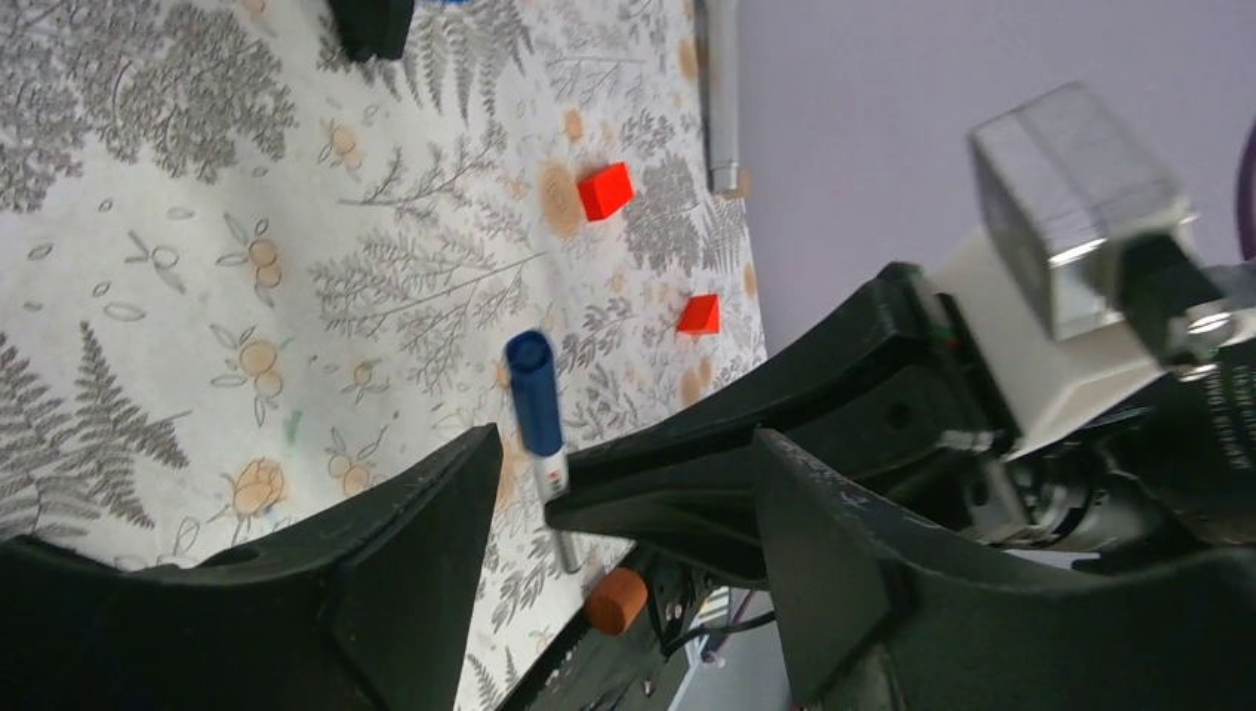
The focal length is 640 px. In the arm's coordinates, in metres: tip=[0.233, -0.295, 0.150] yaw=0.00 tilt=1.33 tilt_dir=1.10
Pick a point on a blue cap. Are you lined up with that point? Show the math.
Blue cap: at (529, 354)
Going straight down, the gripper lands at: (259, 450)
Error right in the picture ≈ -0.013 m (measured in the arm's xy plane; from this camera angle, the point appears right of the landing spot)
Error up in the picture ≈ 0.021 m
Picture right, in the arm's axes = (cos(yaw), sin(yaw)) = (cos(0.00), sin(0.00)) = (1.000, 0.000)
Picture up, in the arm's axes = (-sin(yaw), cos(yaw)) = (0.000, 1.000)
Move = error right × picture right + error up × picture up = -0.013 × (1.000, 0.000) + 0.021 × (0.000, 1.000) = (-0.013, 0.021) m
Target = tip + move = (0.233, -0.295) + (-0.013, 0.021) = (0.220, -0.274) m
Length of the move = √((-0.013)² + 0.021²) = 0.025 m
Lined up (within 0.02 m)? 0.025 ≥ 0.02, so no
